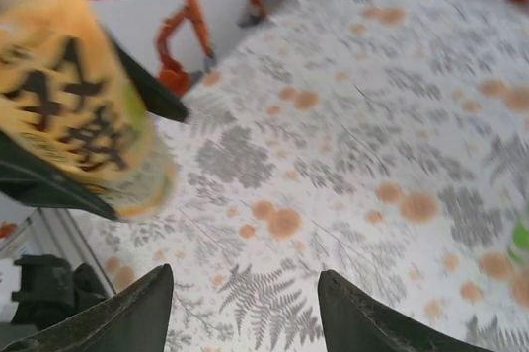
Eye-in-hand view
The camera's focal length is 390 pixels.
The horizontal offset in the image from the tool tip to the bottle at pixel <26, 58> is 66 mm left.
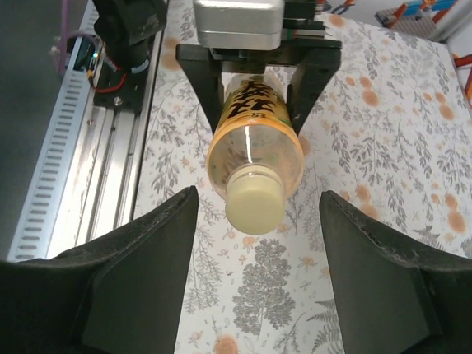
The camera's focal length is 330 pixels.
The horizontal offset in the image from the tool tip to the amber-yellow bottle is 2 mm left.
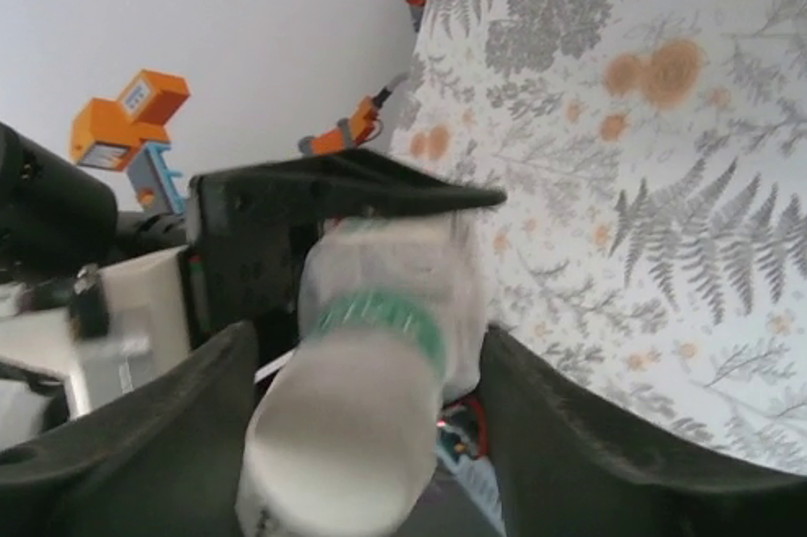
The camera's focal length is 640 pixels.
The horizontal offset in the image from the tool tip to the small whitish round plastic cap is 5 mm left.
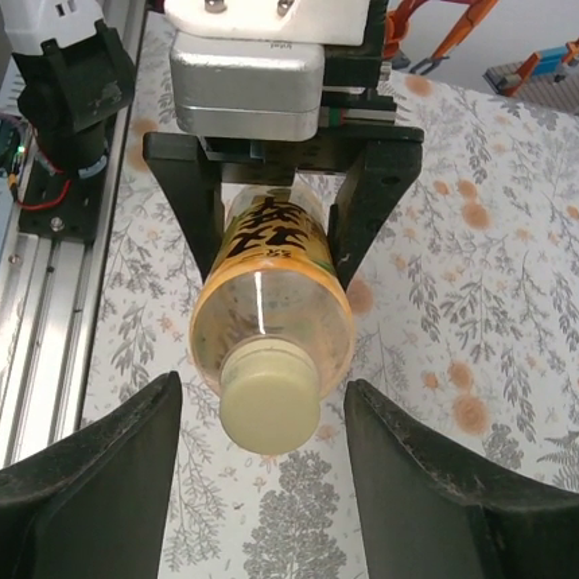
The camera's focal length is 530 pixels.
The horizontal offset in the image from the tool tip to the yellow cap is 2 mm right.
